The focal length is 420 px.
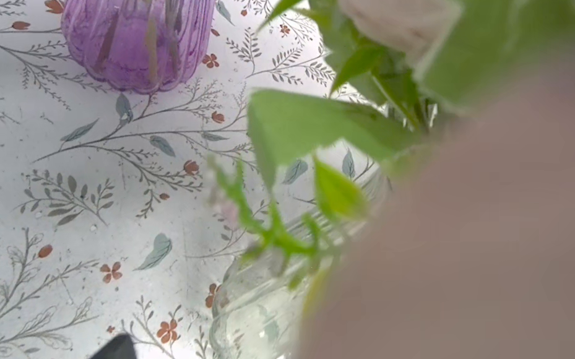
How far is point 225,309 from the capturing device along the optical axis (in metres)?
0.294

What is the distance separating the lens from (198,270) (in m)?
0.310

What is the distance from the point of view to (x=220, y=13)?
0.430 metres

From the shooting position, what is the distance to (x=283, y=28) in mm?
459

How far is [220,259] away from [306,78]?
206mm

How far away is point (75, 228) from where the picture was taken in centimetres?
29.1

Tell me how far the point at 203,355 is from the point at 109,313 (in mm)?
62

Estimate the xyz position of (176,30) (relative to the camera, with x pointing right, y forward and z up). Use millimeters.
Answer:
(-81, 309, 104)

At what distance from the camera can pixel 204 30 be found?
33.3cm

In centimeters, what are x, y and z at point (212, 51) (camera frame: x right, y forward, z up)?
(-7.0, 40.2, 11.7)

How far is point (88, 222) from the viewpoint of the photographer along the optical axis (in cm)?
29.5

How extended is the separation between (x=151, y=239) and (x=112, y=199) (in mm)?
37

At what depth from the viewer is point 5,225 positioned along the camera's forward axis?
27.8 cm

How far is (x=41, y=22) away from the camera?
0.344 meters

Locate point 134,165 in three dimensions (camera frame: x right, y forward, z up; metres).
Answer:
(-0.110, 0.323, 0.012)
